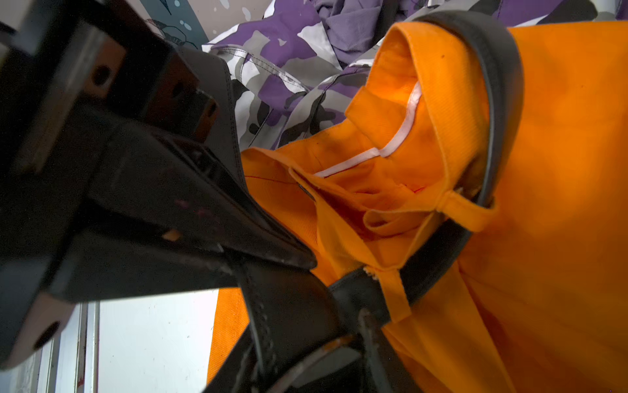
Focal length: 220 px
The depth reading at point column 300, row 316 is 7.7 cm.
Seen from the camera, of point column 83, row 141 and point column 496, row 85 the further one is point column 496, row 85.
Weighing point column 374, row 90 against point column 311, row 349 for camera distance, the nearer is point column 311, row 349.
